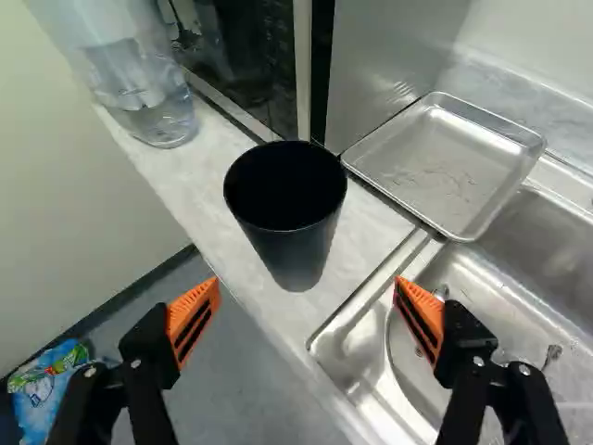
<question>How far back from the lens is the spot at pixel (487, 107)?
(1) 44.6 cm
(2) 22.1 cm</question>
<answer>1</answer>
<question>whats closer to the camera the shallow metal tray at (455, 162) or the worktop at (371, 243)
(1) the worktop
(2) the shallow metal tray</question>
<answer>1</answer>
<question>Is the cup at (293, 245) less than 20 cm away from where the picture was taken?
(1) Yes
(2) No</question>
<answer>1</answer>
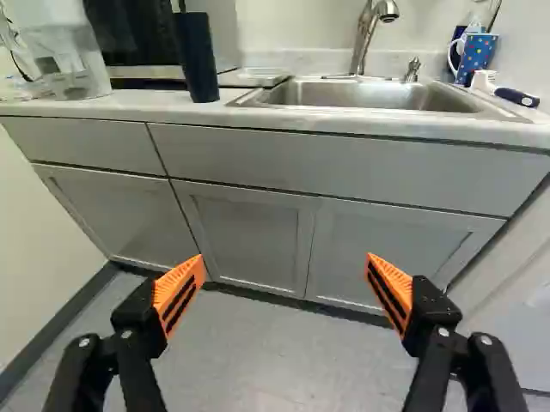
<question>How far back from the lens is the countertop at (147, 100)?
(1) 54.5 cm
(2) 103.1 cm
(3) 28.8 cm</question>
<answer>1</answer>
<question>whats closer to the camera the dark tumbler at (196, 60) or the cabinet doors at (249, 233)
(1) the cabinet doors
(2) the dark tumbler</question>
<answer>2</answer>
<question>Is the spot at pixel (215, 294) less than 70 cm away from where the picture was taken?
(1) No
(2) Yes</question>
<answer>1</answer>
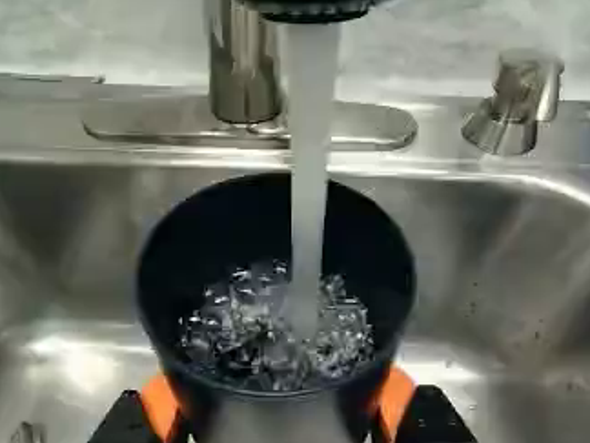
<question>How far back from the lens is the spot at pixel (99, 121)?
(1) 35.7 cm
(2) 17.1 cm
(3) 51.6 cm
(4) 24.7 cm</question>
<answer>1</answer>
<question>whats closer to the camera the spot at pixel (106, 378) or the spot at pixel (4, 155)
(1) the spot at pixel (106, 378)
(2) the spot at pixel (4, 155)</question>
<answer>2</answer>
<question>Is the spot at pixel (19, 217) less than 80 cm away from where the picture was taken?
(1) Yes
(2) No</question>
<answer>1</answer>
